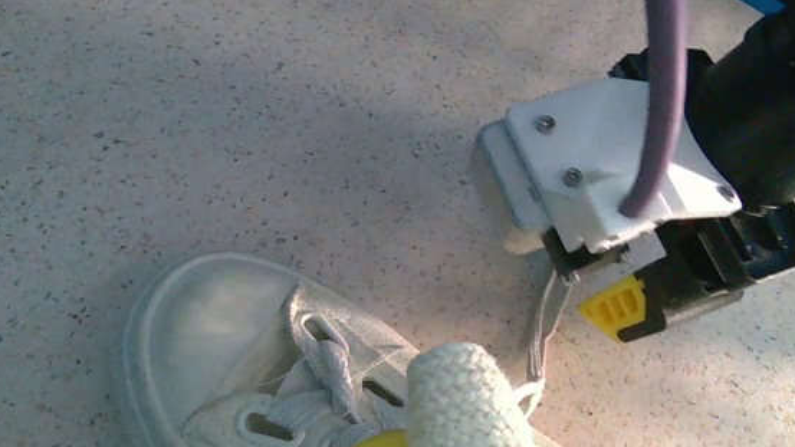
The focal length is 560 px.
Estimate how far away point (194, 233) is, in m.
0.266
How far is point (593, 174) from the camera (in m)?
0.171
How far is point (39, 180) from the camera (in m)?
0.258
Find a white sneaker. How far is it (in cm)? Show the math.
Location: (259, 374)
Endpoints: (123, 422), (364, 312)
Span in the image = sqrt((364 - 123)**2 + (422 - 312)**2) = 265 px
Actual span ~ 9.3 cm
Distance from the camera = focal length * actual span / span in the image = 560 * 9.3 / 265 = 19.7 cm
